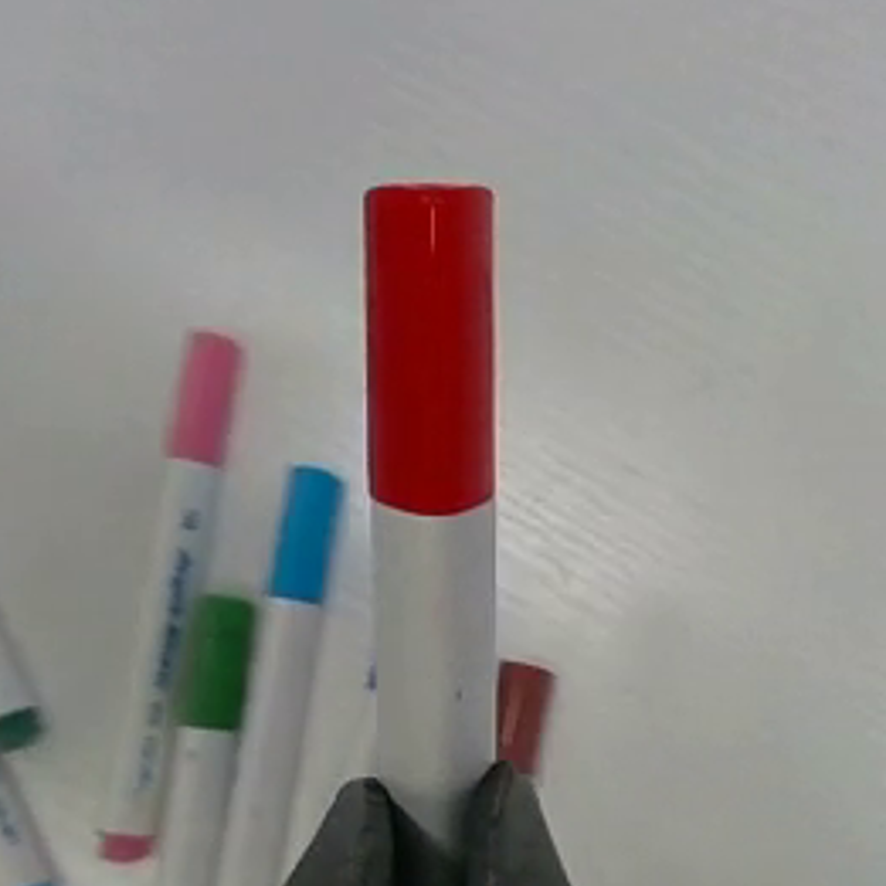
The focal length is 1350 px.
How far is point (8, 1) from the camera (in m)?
0.332
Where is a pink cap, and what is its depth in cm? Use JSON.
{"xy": [208, 378], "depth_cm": 31.0}
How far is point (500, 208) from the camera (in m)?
0.307
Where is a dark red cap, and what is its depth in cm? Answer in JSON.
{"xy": [429, 232], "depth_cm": 12.4}
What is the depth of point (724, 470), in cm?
29.4
